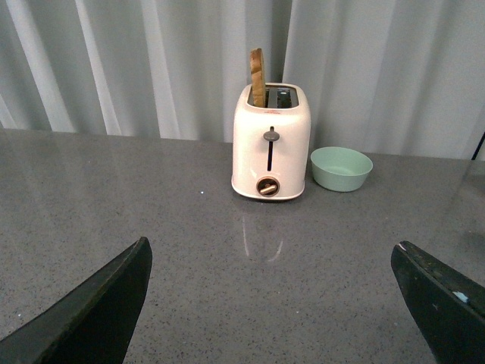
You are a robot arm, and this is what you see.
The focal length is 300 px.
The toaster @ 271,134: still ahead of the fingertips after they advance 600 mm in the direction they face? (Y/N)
N

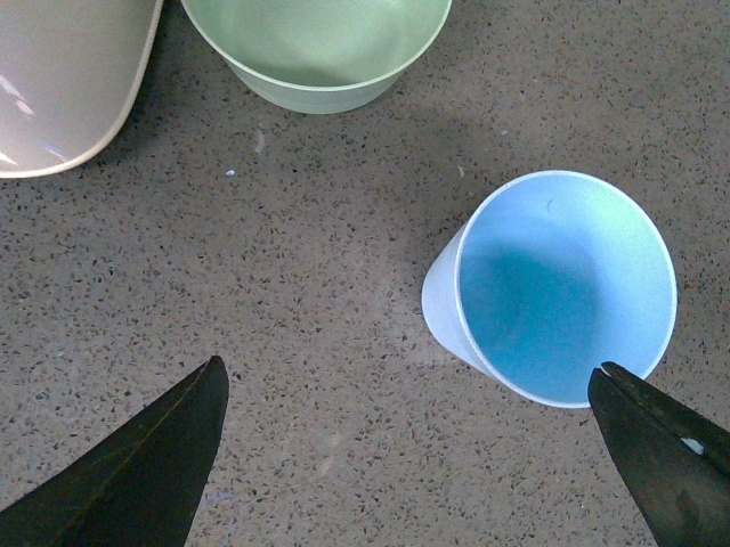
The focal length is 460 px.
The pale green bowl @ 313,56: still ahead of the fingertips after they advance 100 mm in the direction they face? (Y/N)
Y

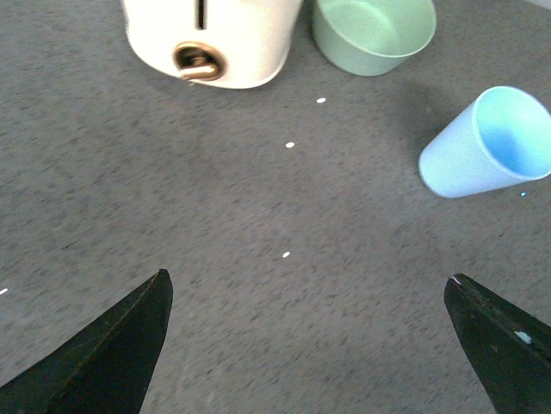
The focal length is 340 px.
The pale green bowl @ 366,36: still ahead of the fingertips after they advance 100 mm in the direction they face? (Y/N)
Y

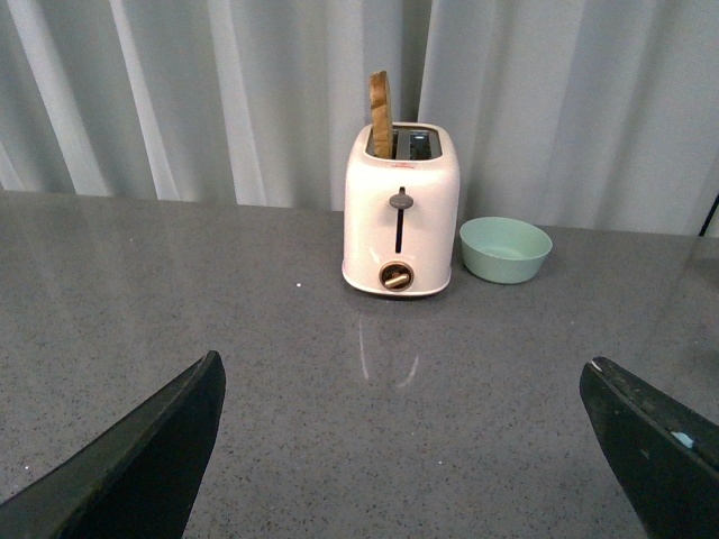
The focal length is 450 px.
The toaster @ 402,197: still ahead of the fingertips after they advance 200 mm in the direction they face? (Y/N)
Y

